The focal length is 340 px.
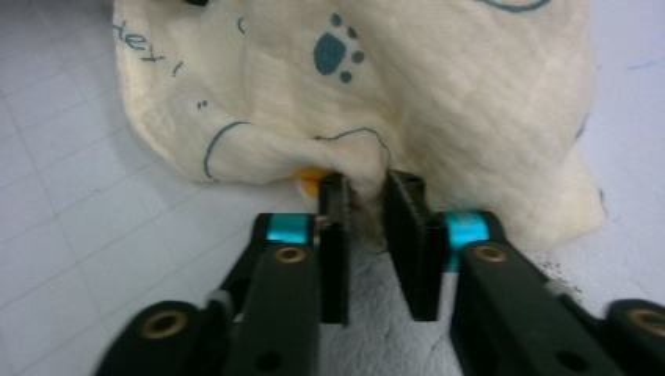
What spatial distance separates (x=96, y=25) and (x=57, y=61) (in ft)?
0.075

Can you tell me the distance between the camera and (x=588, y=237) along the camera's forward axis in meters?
0.114

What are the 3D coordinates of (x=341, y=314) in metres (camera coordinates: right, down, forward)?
(0.002, 0.029, 0.078)

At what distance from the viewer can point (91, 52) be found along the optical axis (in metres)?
0.139

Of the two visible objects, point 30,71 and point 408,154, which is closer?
point 408,154

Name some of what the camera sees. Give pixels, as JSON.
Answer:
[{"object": "cloth", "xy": [406, 94]}]

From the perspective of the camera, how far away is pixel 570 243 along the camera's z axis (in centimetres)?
11.1

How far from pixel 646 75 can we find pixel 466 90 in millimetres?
133

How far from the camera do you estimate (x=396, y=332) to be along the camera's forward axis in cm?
9.8

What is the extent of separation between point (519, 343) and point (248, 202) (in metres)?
0.082

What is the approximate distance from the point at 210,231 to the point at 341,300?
53mm

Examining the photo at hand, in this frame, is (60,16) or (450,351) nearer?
(450,351)

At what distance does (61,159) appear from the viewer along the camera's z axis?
118 mm

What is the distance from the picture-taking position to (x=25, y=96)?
0.128m

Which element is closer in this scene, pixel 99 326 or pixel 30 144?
pixel 99 326

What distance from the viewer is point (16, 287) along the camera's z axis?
0.326ft

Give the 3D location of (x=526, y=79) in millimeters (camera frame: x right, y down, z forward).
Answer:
(41, -23, 71)

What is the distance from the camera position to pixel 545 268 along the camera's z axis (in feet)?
0.335
